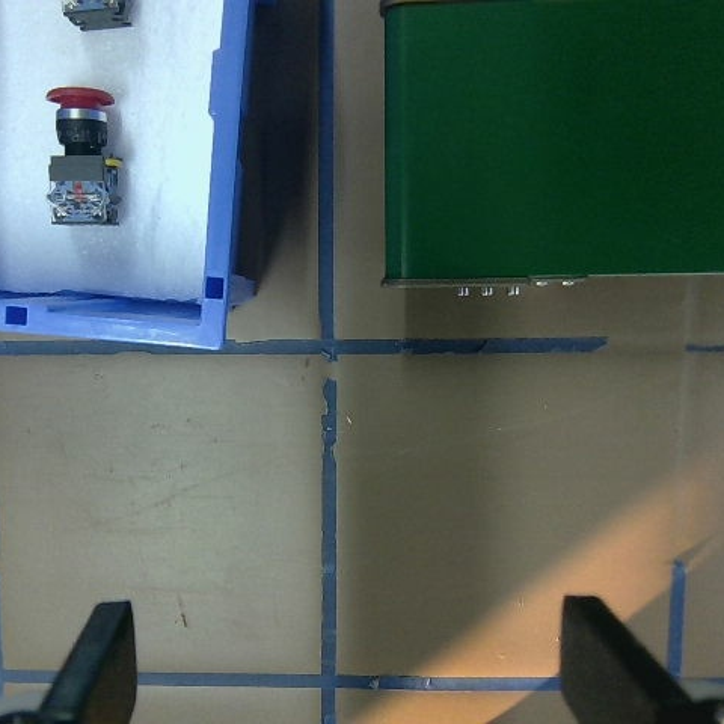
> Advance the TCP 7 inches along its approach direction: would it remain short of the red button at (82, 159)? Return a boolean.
true
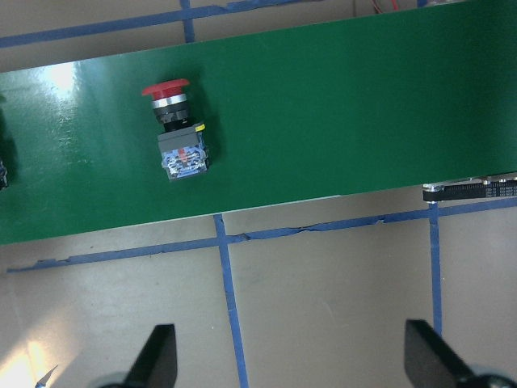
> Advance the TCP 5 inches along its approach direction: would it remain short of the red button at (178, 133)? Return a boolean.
true
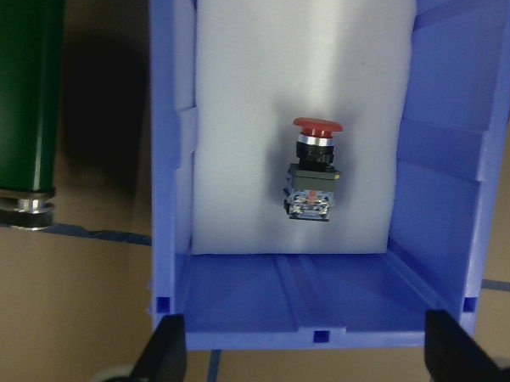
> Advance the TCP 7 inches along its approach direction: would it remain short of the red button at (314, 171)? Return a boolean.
false
